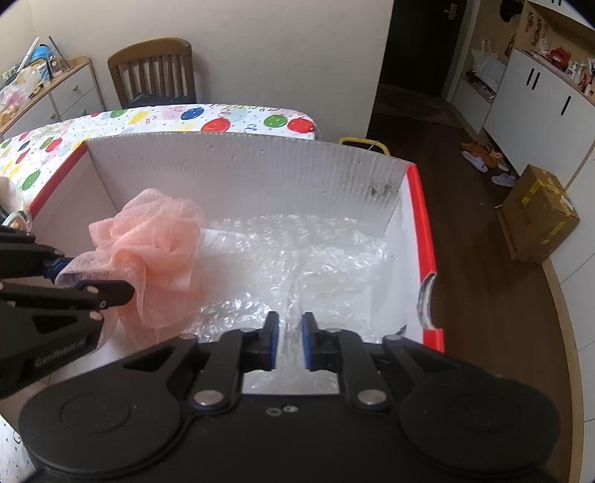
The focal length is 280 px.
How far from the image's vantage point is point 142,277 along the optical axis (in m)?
0.141

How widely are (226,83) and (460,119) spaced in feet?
6.982

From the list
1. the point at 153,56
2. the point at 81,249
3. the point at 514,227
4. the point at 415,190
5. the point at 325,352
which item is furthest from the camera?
the point at 514,227

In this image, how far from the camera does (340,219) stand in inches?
8.59

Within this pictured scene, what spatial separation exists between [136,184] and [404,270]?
230mm

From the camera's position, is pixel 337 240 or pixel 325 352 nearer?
pixel 325 352

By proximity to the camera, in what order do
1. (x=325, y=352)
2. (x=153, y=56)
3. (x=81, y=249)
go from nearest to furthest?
(x=325, y=352), (x=81, y=249), (x=153, y=56)

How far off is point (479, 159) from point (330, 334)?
213.4 cm

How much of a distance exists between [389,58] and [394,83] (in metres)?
0.282

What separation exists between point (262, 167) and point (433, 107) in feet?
8.610

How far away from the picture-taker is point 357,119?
1091mm

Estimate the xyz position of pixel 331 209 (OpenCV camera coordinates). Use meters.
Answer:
(0.031, -0.035, 0.214)

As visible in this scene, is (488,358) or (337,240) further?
(488,358)

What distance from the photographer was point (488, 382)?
0.053 m

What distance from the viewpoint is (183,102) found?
0.896m

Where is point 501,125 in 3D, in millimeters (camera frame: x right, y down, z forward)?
(1544, -946, 1432)

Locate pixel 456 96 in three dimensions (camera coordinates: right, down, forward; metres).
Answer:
(1.573, -1.505, 1.983)

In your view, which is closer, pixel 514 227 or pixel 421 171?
pixel 514 227

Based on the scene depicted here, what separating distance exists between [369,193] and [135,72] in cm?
124.7

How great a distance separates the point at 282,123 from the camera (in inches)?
14.83

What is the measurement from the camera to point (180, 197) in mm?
224

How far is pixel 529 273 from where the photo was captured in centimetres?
111.0

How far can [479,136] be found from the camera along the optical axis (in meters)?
1.746
